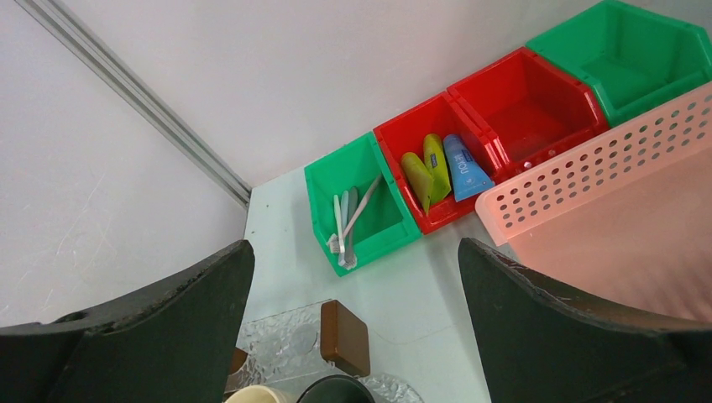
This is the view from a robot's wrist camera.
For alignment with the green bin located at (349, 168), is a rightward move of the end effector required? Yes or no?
no

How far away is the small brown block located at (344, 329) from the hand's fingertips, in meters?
0.258 meters

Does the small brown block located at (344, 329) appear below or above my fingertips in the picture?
below

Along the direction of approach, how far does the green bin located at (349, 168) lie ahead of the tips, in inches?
12.9 inches

